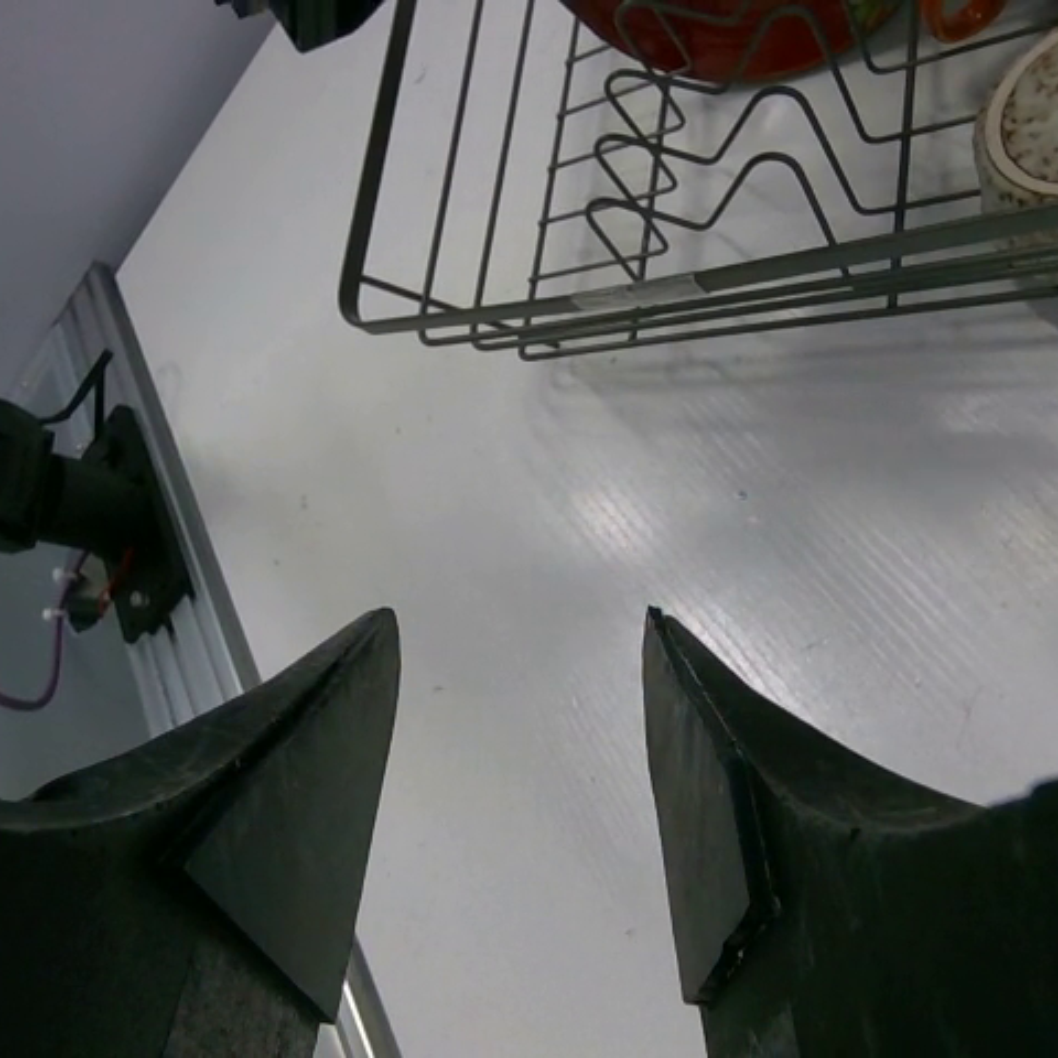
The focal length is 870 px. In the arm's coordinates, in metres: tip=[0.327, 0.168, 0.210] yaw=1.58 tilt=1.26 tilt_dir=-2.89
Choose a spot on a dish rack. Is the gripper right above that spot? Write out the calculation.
Dish rack: pixel (695, 210)
Going straight down, the gripper lands at: (874, 715)
Offset right in the image: about -0.055 m
Offset up in the image: about 0.227 m
Image right, in the arm's axes = (cos(yaw), sin(yaw)) = (cos(1.58), sin(1.58)) = (-0.009, 1.000)
Image up, in the arm's axes = (-sin(yaw), cos(yaw)) = (-1.000, -0.009)
Move = offset right * image right + offset up * image up = -0.055 * (-0.009, 1.000) + 0.227 * (-1.000, -0.009) = (-0.227, -0.057) m
New position = tip + move = (0.327, 0.168) + (-0.227, -0.057) = (0.100, 0.111) m
Distance to move = sqrt((-0.227)^2 + (-0.057)^2) = 0.234 m
Lined up (within 0.02 m)? 0.234 >= 0.02, so no
